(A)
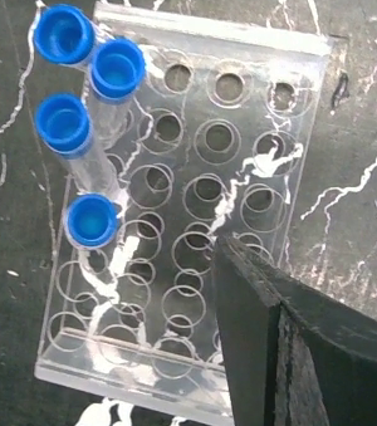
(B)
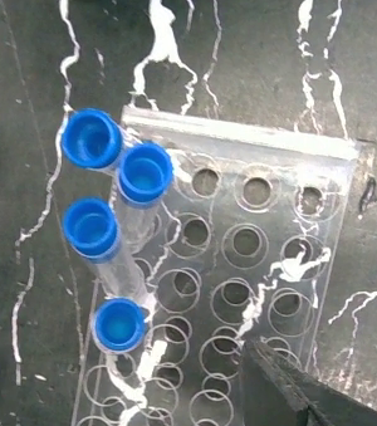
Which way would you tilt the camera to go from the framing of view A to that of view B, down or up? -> Up.
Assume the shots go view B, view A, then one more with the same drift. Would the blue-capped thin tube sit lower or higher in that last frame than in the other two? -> Higher.
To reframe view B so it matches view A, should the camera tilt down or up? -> Down.
